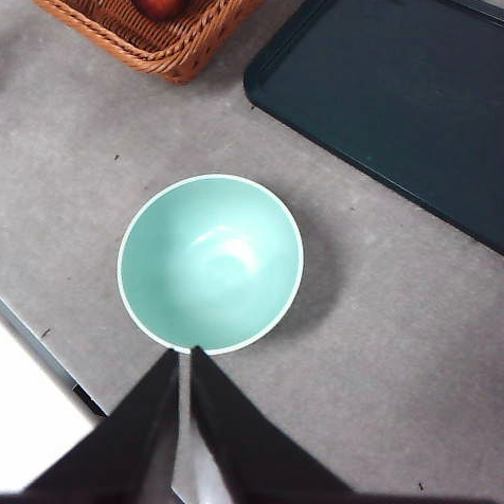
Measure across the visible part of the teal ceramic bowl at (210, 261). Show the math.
Actual size ~ 12.3 cm
Opposite edges: (118, 264), (303, 264)
Apparent size = 303 - 118 = 185 px
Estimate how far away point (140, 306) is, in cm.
32.2
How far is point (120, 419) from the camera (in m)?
0.086
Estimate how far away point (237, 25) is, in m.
0.417
